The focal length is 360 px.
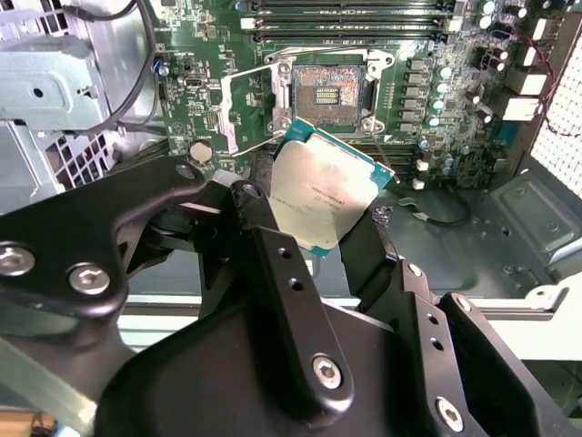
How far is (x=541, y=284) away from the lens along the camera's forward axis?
0.225 metres

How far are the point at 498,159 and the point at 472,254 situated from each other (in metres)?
0.090

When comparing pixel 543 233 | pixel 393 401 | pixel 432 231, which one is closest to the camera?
pixel 393 401

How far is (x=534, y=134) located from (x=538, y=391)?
10.31 inches

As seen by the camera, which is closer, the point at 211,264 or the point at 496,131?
the point at 211,264

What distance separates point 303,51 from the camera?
0.280 meters

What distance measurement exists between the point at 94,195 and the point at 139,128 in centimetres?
28.8

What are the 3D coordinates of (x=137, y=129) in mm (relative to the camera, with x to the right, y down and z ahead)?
(-144, -82, 340)

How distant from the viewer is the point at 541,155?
0.904 feet

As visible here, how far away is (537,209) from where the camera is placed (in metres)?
0.258

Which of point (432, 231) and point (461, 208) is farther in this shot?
point (461, 208)

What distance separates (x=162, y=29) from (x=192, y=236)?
23.5 cm

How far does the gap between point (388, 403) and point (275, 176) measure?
0.092m

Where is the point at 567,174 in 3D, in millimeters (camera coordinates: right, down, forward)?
(193, -29, 247)

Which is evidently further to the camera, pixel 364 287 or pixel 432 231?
pixel 432 231

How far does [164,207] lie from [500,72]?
0.980 ft

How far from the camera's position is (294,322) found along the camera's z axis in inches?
2.71

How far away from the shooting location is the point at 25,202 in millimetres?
274

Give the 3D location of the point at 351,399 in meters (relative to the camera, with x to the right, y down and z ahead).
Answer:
(0.011, 0.032, 0.062)

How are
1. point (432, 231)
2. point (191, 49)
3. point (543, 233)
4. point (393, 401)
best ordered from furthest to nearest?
point (432, 231), point (191, 49), point (543, 233), point (393, 401)

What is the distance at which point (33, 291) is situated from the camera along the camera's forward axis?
57 mm

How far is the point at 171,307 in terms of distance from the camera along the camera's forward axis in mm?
239

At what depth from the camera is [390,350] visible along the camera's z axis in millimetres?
83
